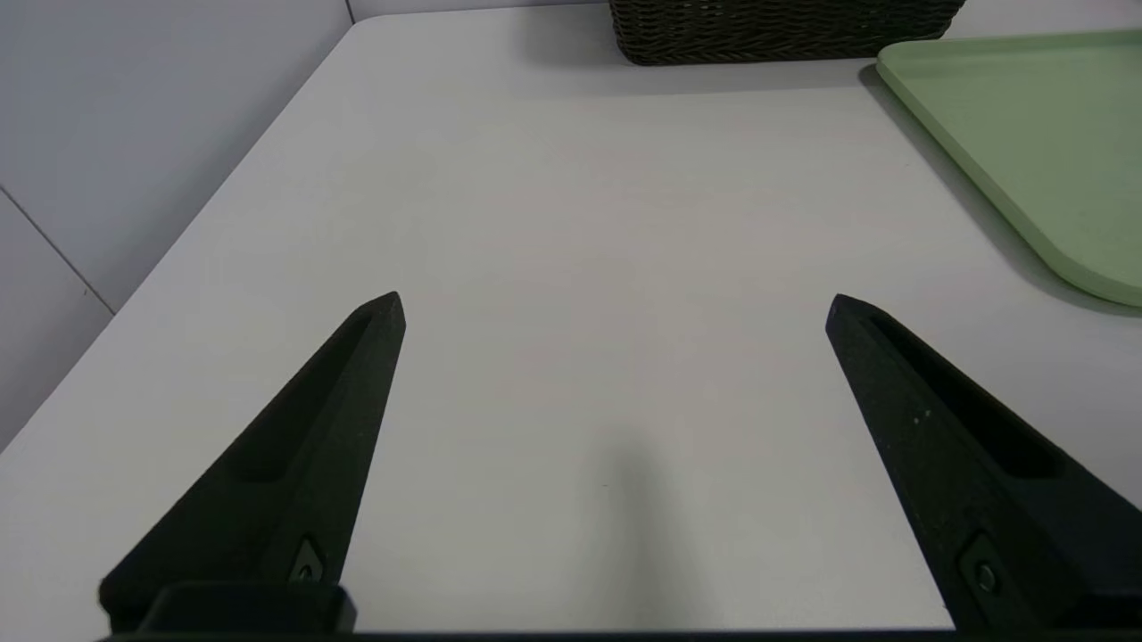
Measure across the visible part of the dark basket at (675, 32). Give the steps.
True size ≈ 23.3 cm
Edge pixels: (616, 32), (943, 32)
Apparent size = 943 - 616 = 327 px
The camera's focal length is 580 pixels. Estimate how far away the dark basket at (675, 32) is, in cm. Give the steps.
Depth = focal length · true size / apparent size = 580 · 23.3 / 327 = 41.3 cm
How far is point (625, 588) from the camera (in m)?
0.171
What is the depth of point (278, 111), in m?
0.444
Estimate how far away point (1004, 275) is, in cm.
25.3
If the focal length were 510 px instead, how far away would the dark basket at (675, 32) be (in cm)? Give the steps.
Depth = focal length · true size / apparent size = 510 · 23.3 / 327 = 36.3 cm
